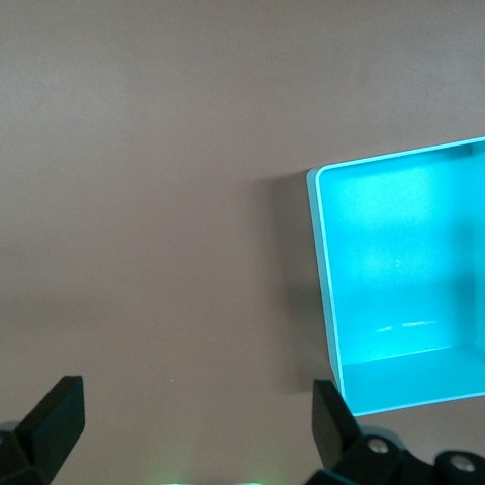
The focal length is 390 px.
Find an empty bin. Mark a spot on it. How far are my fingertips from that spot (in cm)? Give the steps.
Where the fingertips would meet: pixel (201, 386), depth: about 16.4 cm
Empty bin: pixel (331, 302), depth: about 47.7 cm
Forward = object depth - fingertip depth = 47.7 - 16.4 = 31.3 cm
Right of the fingertips: about 13.8 cm
Down from the fingertips: about 1.2 cm
Total distance = sqrt(forward^2 + right^2 + down^2) = sqrt(31.3^2 + 13.8^2 + 1.2^2) = 34.2 cm
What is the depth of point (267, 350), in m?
0.586
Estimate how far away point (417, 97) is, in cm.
49.8
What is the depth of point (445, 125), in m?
0.508
